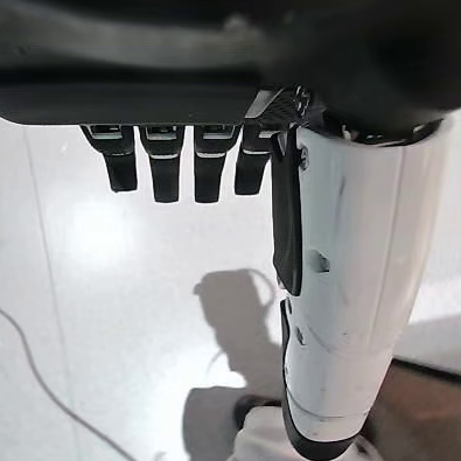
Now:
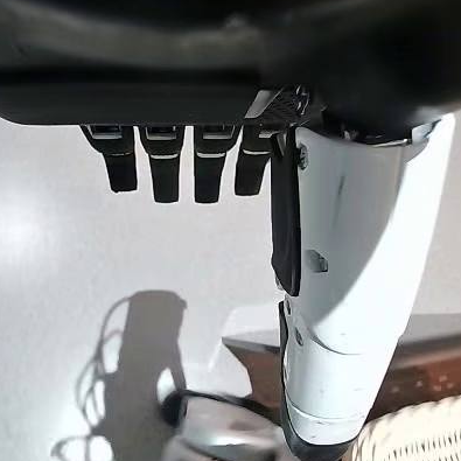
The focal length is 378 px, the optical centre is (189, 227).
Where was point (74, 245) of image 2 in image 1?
[154, 246]
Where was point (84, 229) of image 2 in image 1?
[162, 228]
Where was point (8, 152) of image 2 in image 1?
[84, 162]
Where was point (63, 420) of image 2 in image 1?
[162, 428]
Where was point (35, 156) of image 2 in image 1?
hidden
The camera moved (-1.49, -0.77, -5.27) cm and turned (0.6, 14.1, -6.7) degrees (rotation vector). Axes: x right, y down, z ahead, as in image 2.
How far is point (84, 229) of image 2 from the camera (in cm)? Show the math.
Same point in image 1: (162, 228)
Lens distortion: small
Corrected for the turn = (162, 228) rotated by (-0.6, -14.1, 6.7) degrees = (65, 223)
Disparity in x = 65 - 84 = -19 px
Pixels from centre = 65 - 189 = -124 px
Depth = (focal length * move right - pixels from centre * move ahead) / disparity = (378 * (-1.49) - (-124) * (-5.27)) / (-19) = (-563.22 - 653.48) / (-19) = -1216.7 / (-19) = 64.0 cm
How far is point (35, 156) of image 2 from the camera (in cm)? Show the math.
Same point in image 1: hidden, so can't triangulate
Estimated depth ~ 66.3 cm
